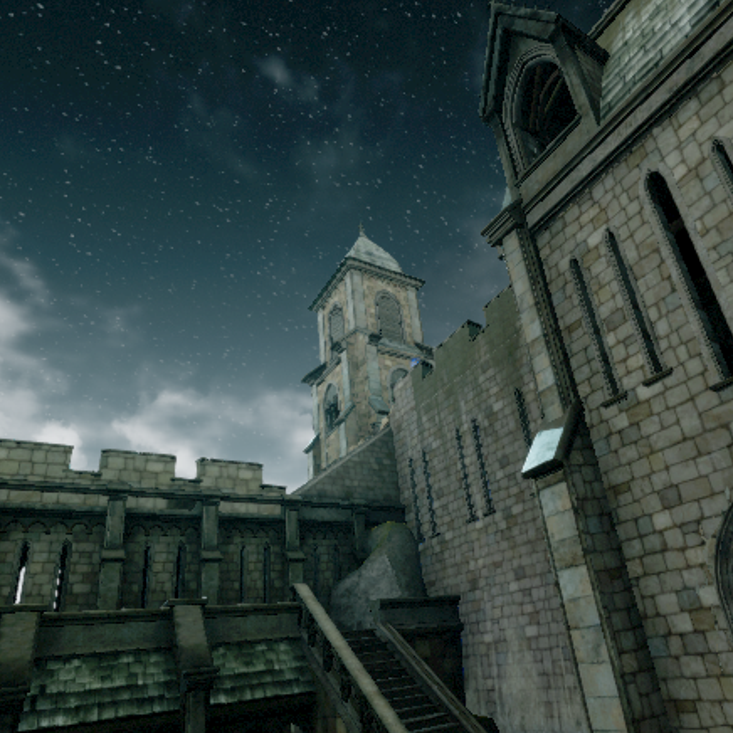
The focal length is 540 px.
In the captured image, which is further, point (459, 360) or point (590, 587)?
point (459, 360)

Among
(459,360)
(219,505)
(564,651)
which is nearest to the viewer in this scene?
(564,651)

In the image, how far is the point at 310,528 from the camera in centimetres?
1967

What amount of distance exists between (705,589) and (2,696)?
1250 cm

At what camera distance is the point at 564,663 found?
13150 mm

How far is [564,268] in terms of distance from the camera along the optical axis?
1227 centimetres

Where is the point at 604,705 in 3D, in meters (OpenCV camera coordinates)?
(3.89, 5.53, 8.04)

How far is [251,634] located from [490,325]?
1273 cm

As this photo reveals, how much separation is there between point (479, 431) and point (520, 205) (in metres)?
8.13

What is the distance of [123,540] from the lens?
16.6 metres

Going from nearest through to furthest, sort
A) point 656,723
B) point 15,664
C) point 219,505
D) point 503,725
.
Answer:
point 656,723
point 15,664
point 503,725
point 219,505

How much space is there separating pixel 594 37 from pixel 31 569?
22046mm

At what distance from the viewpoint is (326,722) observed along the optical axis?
12099mm

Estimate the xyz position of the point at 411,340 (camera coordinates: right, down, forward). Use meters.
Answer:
(2.90, -1.49, 34.03)

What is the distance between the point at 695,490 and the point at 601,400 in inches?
101

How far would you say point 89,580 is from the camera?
51.2ft

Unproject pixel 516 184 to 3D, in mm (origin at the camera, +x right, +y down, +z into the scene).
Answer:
(3834, -4515, 13900)

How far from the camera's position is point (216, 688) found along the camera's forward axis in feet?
39.6

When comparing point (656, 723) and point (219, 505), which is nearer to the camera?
point (656, 723)

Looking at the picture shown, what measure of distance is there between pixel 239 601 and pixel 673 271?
15528 mm

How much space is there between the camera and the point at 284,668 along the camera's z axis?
13188mm

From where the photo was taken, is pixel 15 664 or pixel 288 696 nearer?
pixel 15 664

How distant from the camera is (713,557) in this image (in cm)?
806
